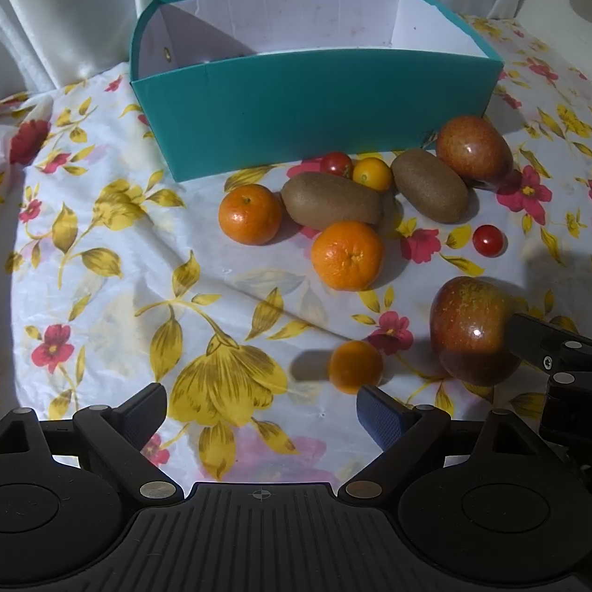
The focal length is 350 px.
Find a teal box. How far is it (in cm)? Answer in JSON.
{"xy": [239, 81], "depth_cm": 19.4}
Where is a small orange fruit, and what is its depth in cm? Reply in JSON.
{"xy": [356, 363], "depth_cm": 19.4}
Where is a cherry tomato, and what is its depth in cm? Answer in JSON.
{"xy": [488, 239], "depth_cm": 22.0}
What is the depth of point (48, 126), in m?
0.350
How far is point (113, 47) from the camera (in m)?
0.352
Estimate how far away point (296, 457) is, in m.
0.200
